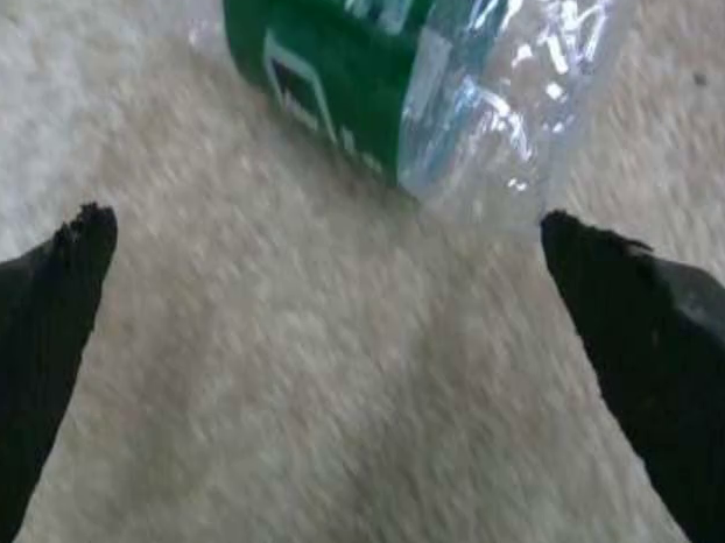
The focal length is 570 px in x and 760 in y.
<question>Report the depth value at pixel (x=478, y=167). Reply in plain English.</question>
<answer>That's 13.4 centimetres.</answer>
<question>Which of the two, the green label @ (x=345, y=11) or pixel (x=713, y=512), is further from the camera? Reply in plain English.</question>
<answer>It's the green label @ (x=345, y=11).</answer>
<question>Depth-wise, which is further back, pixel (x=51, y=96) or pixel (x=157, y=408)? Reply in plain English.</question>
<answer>Pixel (x=51, y=96) is farther.</answer>
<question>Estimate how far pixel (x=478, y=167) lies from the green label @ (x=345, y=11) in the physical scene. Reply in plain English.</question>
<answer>4.1 centimetres</answer>
